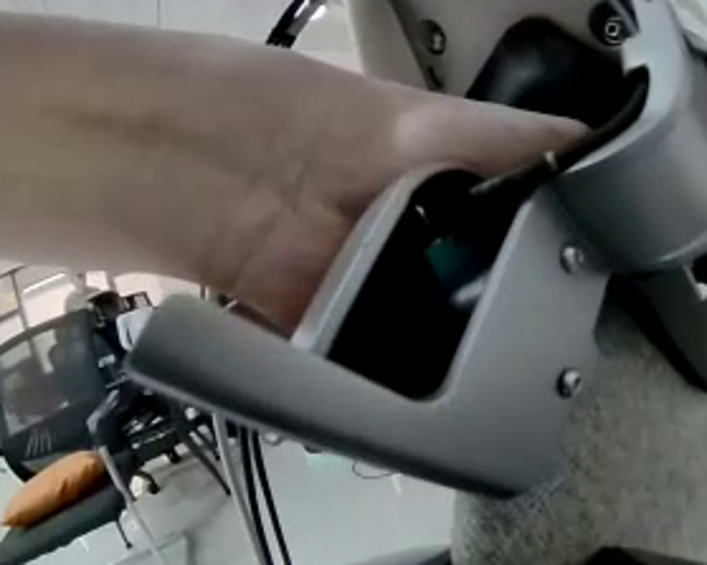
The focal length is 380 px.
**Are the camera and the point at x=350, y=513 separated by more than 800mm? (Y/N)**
Y

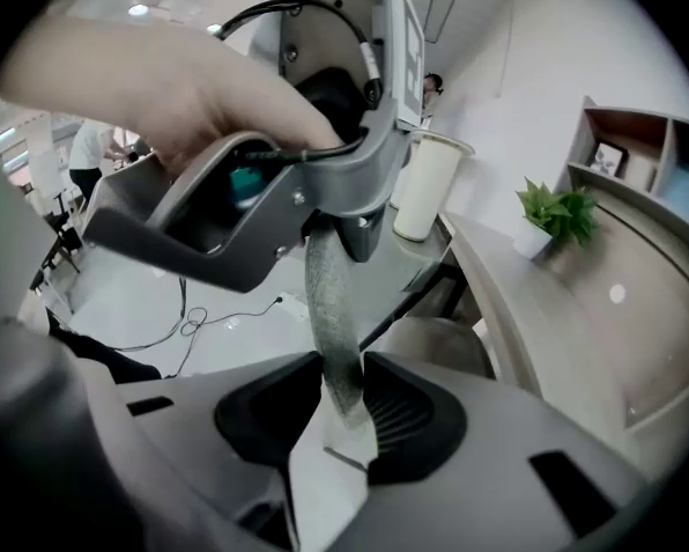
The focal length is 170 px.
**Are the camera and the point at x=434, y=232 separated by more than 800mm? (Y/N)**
Y

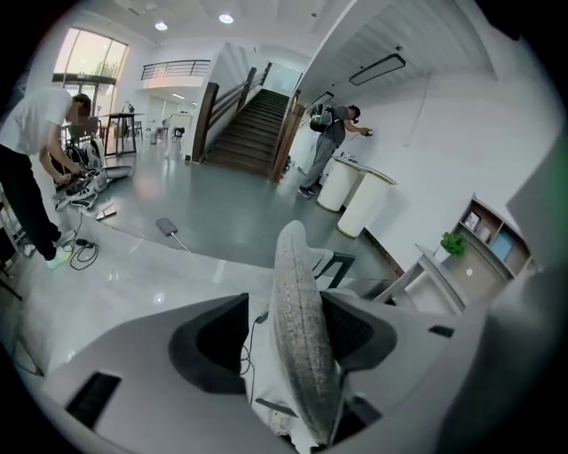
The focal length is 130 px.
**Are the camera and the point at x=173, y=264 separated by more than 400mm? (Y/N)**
Y

